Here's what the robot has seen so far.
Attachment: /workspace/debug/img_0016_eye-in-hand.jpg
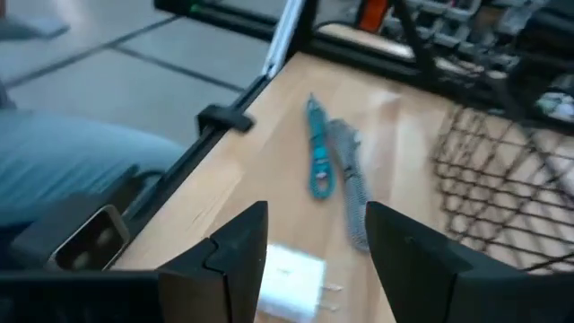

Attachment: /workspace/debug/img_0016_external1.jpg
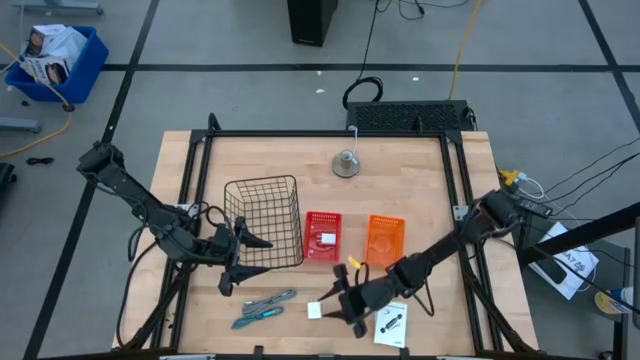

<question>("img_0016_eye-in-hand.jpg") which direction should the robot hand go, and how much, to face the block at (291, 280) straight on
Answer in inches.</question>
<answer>left 0.3 and down 3.0</answer>
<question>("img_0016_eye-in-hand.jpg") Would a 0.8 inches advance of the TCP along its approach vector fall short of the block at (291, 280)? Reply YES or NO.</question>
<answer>YES</answer>
